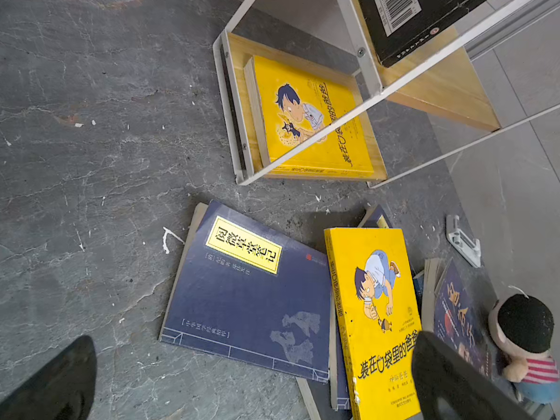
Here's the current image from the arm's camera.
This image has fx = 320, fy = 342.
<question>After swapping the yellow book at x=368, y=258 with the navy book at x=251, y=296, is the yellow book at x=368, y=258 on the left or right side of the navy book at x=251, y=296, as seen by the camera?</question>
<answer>Left</answer>
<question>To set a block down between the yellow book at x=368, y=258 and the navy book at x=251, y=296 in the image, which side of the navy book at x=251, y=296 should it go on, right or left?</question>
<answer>Right</answer>
